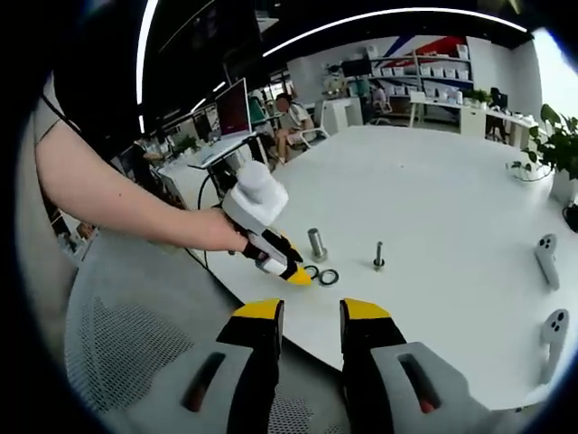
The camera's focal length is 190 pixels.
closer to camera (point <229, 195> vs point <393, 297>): Point <229, 195>.
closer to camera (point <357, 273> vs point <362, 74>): Point <357, 273>.
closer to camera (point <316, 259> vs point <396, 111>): Point <316, 259>.
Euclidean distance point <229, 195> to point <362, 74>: 432.9cm.
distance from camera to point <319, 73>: 435.7cm.
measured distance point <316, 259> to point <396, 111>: 553.1cm.
